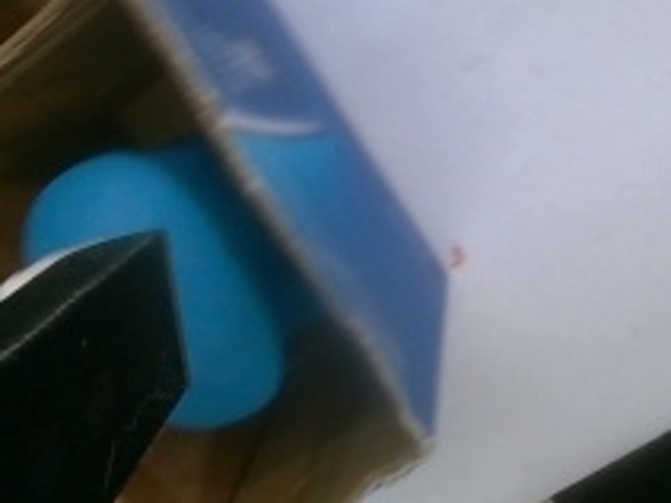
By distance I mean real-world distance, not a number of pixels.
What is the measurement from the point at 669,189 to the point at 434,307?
0.14m

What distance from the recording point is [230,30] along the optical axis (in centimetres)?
22.9

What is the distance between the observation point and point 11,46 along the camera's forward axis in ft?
0.61

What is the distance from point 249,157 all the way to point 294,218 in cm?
2.0

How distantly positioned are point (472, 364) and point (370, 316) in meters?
0.17

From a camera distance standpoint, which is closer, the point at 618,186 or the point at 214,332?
the point at 214,332

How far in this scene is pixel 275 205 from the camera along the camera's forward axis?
0.18m

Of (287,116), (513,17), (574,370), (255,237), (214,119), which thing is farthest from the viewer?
(574,370)

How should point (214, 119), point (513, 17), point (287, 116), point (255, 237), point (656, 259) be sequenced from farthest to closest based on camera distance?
point (656, 259) > point (513, 17) > point (287, 116) > point (255, 237) > point (214, 119)

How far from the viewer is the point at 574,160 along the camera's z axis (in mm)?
321

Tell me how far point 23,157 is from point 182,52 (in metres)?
0.12

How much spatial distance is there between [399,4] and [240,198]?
15.7 centimetres

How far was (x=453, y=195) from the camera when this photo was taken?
335mm

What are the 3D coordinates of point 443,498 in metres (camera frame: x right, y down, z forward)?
(0.061, 0.138, 0.384)

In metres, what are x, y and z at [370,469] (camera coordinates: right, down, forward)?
(0.011, 0.063, 0.202)

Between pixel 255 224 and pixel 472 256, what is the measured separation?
164mm

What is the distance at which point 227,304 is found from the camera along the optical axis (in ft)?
0.63

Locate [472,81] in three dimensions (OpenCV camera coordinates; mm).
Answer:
(65, -80, 318)

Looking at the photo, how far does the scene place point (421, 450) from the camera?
0.20m

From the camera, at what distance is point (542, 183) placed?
0.33 meters

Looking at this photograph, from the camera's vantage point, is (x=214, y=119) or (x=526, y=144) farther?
(x=526, y=144)

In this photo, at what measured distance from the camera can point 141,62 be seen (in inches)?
11.19

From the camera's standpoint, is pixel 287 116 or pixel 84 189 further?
pixel 287 116
